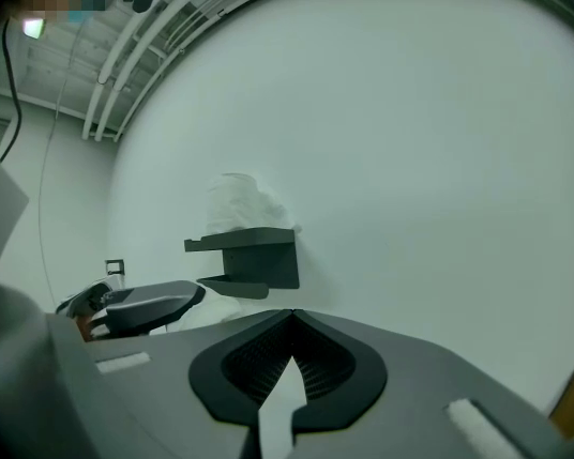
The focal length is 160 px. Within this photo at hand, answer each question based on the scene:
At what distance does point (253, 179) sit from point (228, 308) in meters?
0.201

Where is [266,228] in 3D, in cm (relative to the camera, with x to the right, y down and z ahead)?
(-2.4, -0.1, 18.5)

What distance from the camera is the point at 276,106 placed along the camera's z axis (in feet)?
0.941

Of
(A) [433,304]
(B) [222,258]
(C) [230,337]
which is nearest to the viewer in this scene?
(C) [230,337]

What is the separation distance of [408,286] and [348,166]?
0.190 metres

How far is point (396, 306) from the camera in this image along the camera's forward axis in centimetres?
18.1

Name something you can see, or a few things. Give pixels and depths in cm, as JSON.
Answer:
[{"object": "holder", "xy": [246, 258], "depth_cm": 29.0}, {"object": "full roll", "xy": [239, 204], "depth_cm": 22.0}]

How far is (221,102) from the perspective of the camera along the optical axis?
37.6cm

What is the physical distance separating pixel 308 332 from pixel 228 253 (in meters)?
0.267

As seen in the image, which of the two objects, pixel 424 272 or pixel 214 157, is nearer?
pixel 424 272

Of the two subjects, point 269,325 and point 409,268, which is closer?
point 269,325

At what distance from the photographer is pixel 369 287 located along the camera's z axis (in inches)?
7.88

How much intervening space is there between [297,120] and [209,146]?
243 mm

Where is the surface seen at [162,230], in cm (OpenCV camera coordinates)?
(-40.8, 0.2, 45.9)

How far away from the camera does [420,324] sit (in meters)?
0.163

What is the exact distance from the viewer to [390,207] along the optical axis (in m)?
0.194

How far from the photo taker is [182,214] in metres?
0.403

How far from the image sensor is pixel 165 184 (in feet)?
1.543
